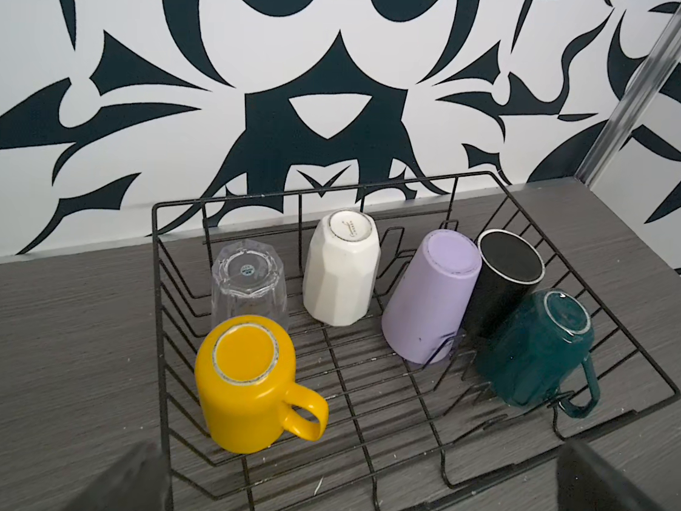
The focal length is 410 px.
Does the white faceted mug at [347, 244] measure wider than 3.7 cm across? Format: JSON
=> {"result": true}
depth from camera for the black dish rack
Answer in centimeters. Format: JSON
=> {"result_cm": 42.6}
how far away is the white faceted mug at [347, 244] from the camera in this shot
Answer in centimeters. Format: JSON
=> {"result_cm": 40.1}
